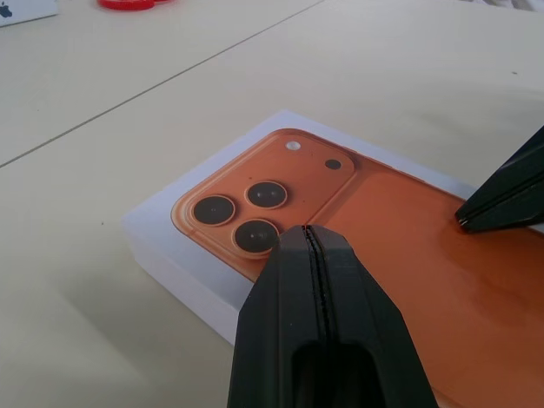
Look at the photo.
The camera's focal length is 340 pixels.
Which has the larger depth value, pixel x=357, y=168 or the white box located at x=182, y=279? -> Farther: pixel x=357, y=168
